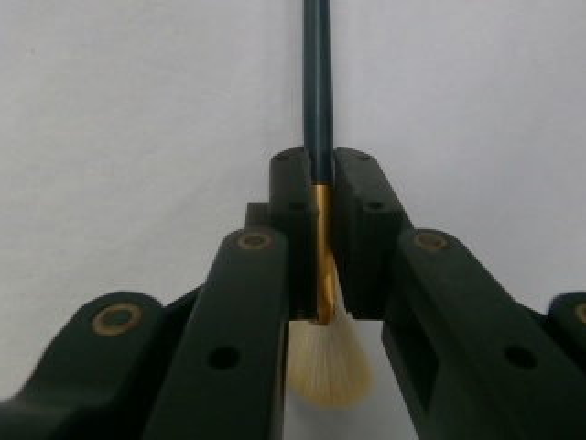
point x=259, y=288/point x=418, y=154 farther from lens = point x=418, y=154
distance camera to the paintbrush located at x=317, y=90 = 11 centimeters
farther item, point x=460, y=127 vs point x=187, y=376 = point x=460, y=127
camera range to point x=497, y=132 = 12 centimeters
